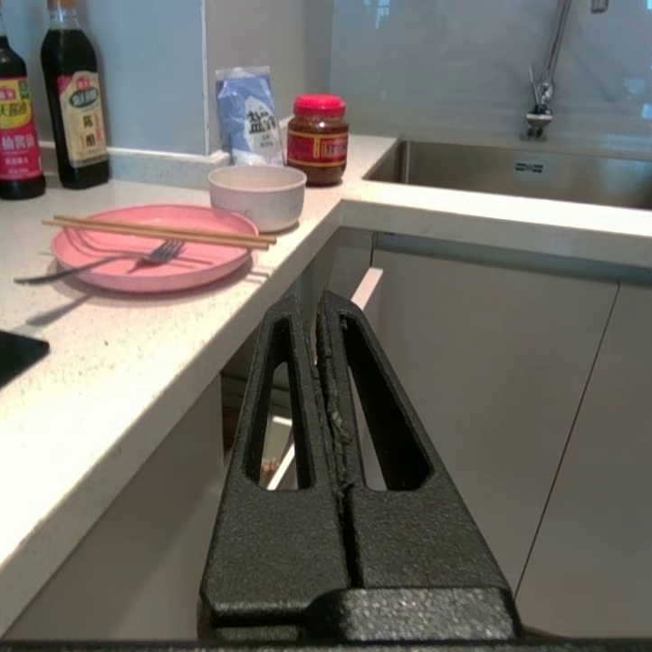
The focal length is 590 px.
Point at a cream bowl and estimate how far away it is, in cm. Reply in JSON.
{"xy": [256, 194], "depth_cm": 65.8}
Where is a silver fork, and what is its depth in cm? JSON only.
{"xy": [97, 264], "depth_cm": 55.5}
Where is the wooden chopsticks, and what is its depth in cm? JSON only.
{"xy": [159, 232], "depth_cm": 59.5}
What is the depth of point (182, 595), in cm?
59.6
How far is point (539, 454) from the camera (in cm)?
91.4
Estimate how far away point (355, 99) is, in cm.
132.8
